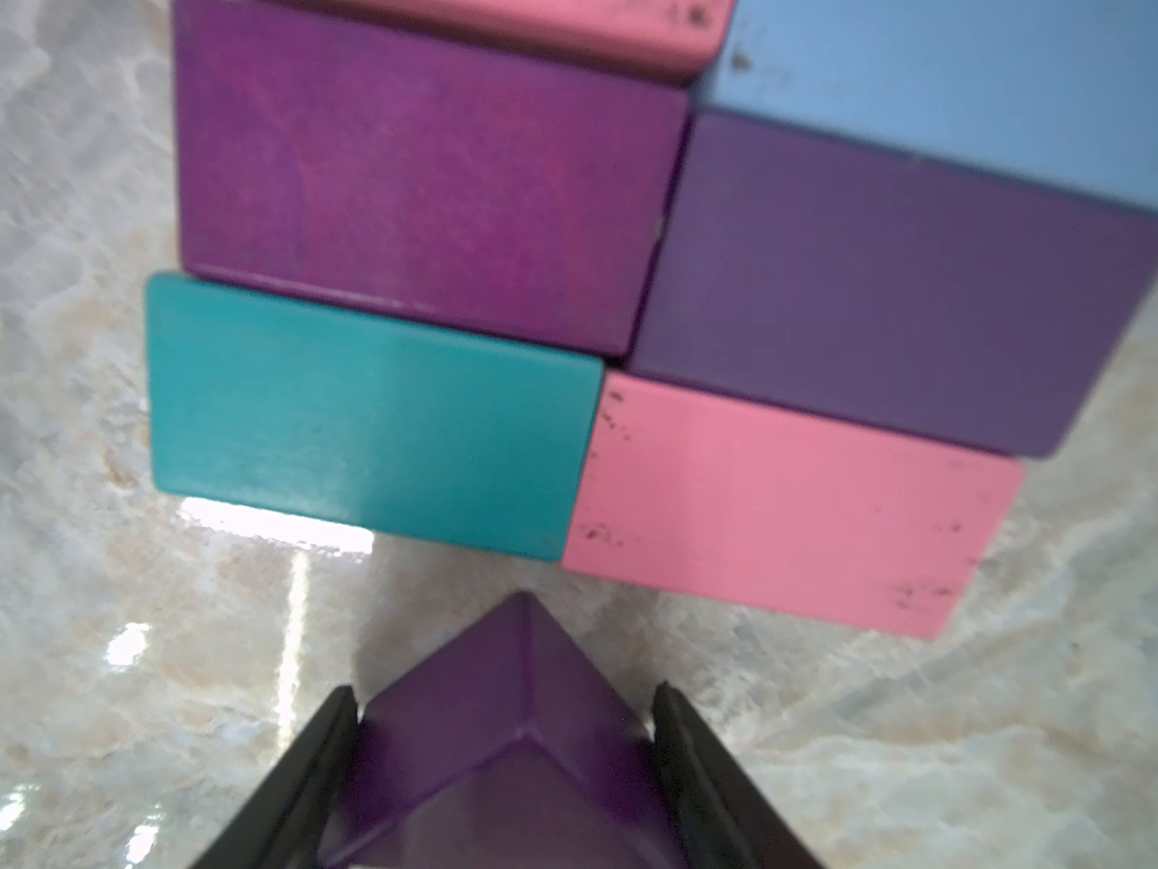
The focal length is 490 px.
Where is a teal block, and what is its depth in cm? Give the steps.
Location: (396, 426)
Edge pixels: (150, 378), (582, 464)
Apparent span = √((582 - 150)² + (464 - 378)²) = 440 px
Real span ≈ 6.1 cm
Distance from the camera = focal length · real span / apparent span = 490 · 6.1 / 440 = 6.8 cm
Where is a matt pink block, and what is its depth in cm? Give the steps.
Location: (740, 502)
Edge pixels: (585, 469), (981, 555)
Apparent span = √((981 - 585)² + (555 - 469)²) = 405 px
Real span ≈ 6.1 cm
Distance from the camera = focal length · real span / apparent span = 490 · 6.1 / 405 = 7.4 cm
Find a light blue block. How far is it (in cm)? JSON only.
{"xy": [1077, 95], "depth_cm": 5.5}
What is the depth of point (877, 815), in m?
0.110
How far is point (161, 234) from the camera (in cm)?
7.5
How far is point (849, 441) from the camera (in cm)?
6.8
